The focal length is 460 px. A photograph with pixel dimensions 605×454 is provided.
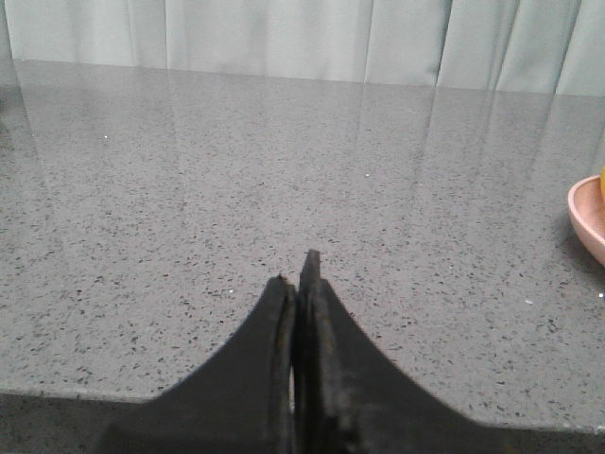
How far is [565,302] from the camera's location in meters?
0.253

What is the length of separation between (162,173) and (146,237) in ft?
0.341

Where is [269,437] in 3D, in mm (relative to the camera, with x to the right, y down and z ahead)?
(-4, 27, 55)

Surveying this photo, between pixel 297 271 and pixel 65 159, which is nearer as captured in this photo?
pixel 297 271

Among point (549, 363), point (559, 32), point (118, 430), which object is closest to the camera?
point (118, 430)

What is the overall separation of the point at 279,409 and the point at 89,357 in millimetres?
161

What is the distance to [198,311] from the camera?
23.0 cm

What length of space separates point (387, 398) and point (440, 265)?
222 millimetres

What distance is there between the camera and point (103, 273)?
0.836 ft

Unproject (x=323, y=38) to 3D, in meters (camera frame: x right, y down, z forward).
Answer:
(0.032, -0.262, 0.728)

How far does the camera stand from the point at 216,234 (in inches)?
11.71

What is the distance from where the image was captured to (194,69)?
75.7 cm

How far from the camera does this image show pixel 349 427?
60 mm

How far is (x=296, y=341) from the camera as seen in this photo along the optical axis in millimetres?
112

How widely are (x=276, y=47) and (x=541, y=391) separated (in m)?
0.648

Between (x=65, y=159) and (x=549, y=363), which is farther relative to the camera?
(x=65, y=159)

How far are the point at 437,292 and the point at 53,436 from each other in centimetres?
19.2

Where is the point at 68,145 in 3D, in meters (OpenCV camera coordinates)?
(-0.215, -0.056, 0.428)

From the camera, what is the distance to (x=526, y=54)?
2.381ft

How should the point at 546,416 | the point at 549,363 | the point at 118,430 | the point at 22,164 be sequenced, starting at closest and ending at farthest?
1. the point at 118,430
2. the point at 546,416
3. the point at 549,363
4. the point at 22,164

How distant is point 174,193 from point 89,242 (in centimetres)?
8.0

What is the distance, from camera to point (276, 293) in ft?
0.364

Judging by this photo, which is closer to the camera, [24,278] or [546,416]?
[546,416]
